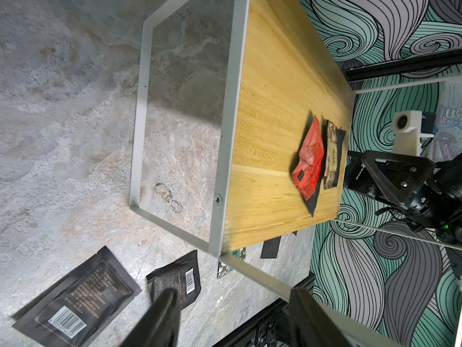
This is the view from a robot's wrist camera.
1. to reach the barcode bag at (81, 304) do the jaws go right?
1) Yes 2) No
2
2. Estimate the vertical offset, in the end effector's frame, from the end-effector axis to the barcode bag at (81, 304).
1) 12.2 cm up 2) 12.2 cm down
2
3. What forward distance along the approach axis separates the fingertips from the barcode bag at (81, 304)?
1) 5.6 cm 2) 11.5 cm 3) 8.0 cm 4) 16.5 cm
3
